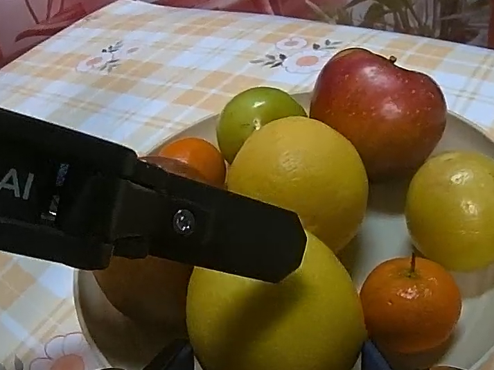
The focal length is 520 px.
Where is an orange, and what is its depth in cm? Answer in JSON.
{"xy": [409, 297], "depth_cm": 16.6}
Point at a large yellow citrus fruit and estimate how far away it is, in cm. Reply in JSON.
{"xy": [301, 165], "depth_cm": 18.9}
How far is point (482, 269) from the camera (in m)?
0.188
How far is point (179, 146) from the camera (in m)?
0.246
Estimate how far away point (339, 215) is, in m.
0.189
